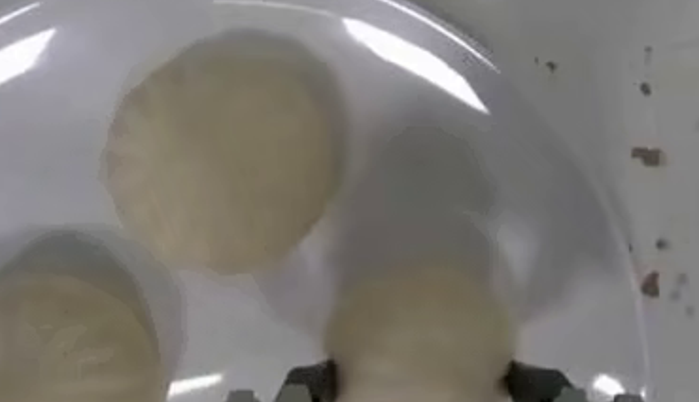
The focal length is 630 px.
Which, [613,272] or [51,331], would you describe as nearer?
[51,331]

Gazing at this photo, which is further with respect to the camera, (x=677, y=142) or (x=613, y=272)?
(x=677, y=142)

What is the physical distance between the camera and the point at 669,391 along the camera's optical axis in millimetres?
257

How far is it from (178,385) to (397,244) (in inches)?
3.99

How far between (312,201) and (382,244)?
3.6 cm

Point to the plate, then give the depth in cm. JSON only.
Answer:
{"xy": [577, 261], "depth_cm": 24.1}

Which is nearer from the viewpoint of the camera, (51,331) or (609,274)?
(51,331)

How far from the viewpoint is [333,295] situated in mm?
249

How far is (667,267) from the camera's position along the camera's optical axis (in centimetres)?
26.1

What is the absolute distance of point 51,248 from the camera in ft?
0.79

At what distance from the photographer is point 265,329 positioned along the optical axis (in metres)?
0.25

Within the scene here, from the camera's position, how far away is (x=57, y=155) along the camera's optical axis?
0.24 m

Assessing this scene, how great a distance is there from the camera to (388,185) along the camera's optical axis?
25.1cm

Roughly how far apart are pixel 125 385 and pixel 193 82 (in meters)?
0.11

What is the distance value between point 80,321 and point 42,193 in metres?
0.06

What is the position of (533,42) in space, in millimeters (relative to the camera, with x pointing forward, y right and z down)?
(265, 79, -67)

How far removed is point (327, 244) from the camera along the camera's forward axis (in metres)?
0.25

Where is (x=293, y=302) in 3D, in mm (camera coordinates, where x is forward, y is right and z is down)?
(248, -22, 41)
